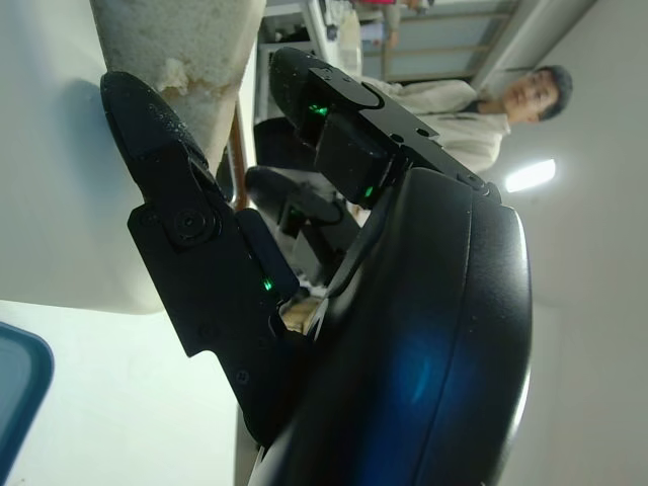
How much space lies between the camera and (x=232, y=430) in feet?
1.89

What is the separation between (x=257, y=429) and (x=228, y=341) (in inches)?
0.76

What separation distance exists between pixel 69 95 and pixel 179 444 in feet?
1.56

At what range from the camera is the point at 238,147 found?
0.19 meters

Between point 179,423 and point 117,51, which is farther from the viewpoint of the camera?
point 179,423

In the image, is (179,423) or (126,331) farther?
(179,423)

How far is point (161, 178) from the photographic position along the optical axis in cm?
7.5

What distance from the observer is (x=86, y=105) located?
8.9cm

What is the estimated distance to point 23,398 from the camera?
0.21 meters

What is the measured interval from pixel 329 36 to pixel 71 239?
1.37 metres

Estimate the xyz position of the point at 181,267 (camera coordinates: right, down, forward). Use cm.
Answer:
(-3.1, 0.7, 7.2)

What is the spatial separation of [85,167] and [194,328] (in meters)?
0.07

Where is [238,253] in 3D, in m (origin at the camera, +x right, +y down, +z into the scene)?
(-0.018, 0.004, 0.073)

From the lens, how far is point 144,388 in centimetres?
34.1

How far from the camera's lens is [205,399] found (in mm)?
473

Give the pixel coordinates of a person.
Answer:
(506, 101)

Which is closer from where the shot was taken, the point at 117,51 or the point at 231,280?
the point at 231,280

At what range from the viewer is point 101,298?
0.11 metres
